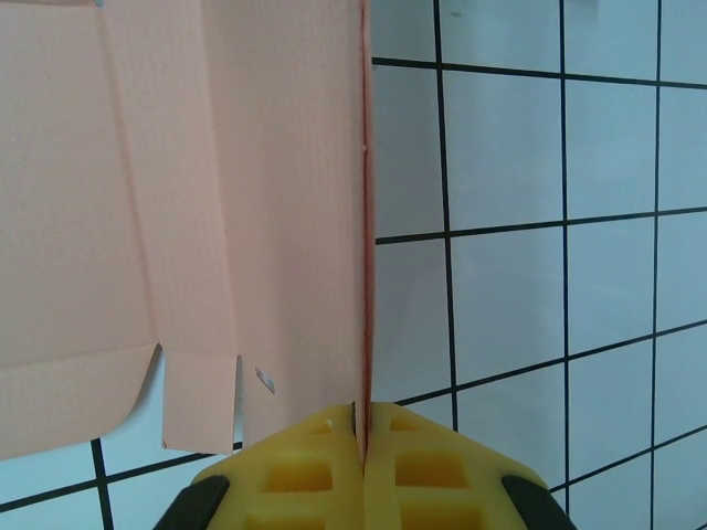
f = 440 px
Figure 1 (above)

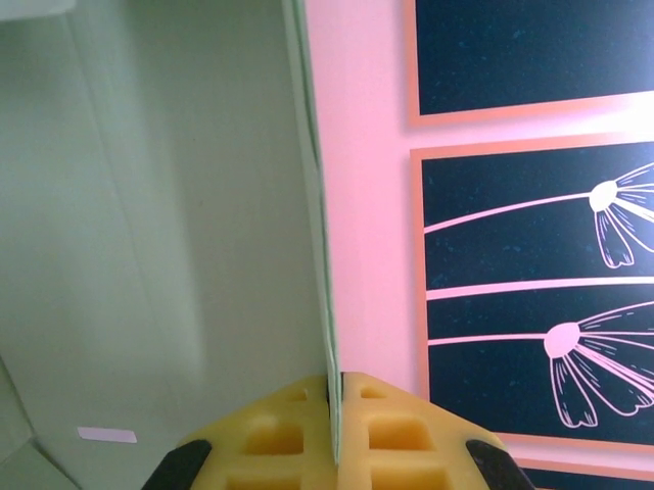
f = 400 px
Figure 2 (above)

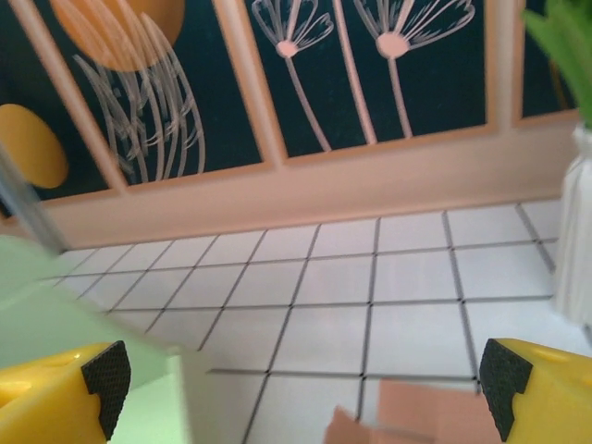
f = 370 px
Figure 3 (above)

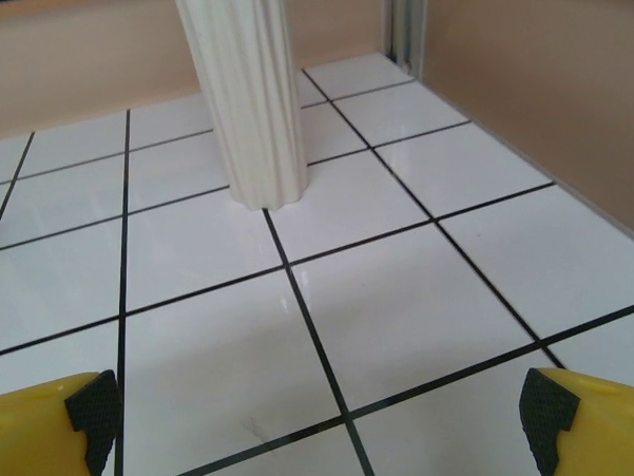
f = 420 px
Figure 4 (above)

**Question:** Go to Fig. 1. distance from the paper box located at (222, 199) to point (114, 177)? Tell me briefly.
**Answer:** Roughly 4.5cm in a straight line.

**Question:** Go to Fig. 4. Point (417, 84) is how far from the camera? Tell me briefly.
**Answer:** Close to 42.2cm.

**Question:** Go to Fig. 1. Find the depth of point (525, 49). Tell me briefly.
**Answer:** It's 28.0cm away.

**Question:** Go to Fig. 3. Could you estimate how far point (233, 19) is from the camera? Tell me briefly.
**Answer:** Approximately 52.7cm.

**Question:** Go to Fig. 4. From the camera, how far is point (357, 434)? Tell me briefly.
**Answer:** It's roughly 17.7cm from the lens.

